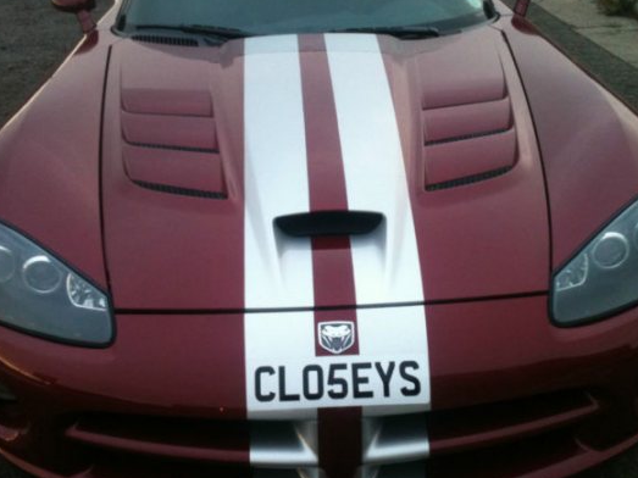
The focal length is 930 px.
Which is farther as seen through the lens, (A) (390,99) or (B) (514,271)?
(A) (390,99)

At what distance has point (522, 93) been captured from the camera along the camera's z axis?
8.71 feet

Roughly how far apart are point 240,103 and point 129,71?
46 centimetres

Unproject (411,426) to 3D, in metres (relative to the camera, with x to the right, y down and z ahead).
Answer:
(0.19, 0.39, 1.95)

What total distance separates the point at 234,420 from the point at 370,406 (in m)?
0.27

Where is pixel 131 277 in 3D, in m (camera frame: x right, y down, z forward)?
(-0.41, 0.08, 2.05)

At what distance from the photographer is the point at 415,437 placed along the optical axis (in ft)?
6.36

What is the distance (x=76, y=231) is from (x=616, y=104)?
5.12ft

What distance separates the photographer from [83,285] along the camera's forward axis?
80.6 inches

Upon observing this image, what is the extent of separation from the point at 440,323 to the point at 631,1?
6.48 meters

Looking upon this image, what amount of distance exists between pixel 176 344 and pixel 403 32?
1.63 meters

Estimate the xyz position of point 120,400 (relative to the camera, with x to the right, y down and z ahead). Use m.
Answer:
(-0.41, 0.33, 1.91)

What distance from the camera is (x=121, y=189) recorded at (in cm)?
226

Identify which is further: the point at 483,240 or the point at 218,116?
the point at 218,116

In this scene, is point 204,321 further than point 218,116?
No

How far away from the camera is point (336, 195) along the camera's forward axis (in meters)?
2.21

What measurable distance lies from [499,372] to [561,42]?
5.35 m

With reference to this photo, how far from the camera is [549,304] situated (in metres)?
2.01

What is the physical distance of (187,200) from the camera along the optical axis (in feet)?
7.26

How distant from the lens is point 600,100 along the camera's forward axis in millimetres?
2664

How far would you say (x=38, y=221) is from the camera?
7.13 ft
